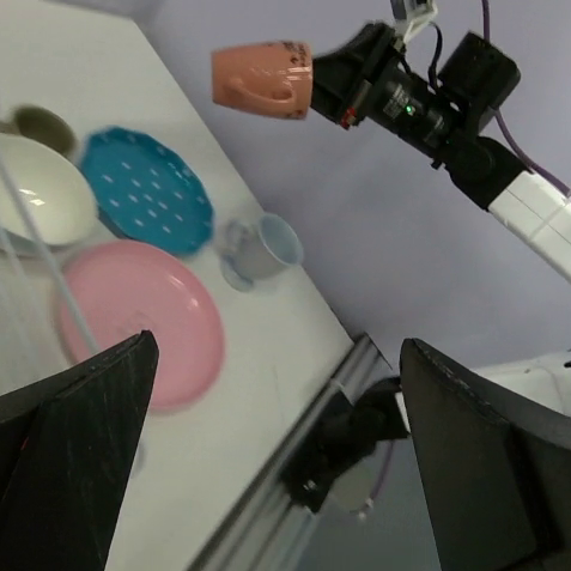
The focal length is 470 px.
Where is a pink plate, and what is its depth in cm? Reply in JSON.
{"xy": [131, 287], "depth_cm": 53.1}
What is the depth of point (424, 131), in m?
0.488
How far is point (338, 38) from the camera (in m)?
0.735
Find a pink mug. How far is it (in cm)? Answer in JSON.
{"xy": [257, 78], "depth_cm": 41.1}
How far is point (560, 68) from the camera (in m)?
0.639
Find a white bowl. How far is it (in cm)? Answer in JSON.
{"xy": [55, 194], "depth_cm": 47.8}
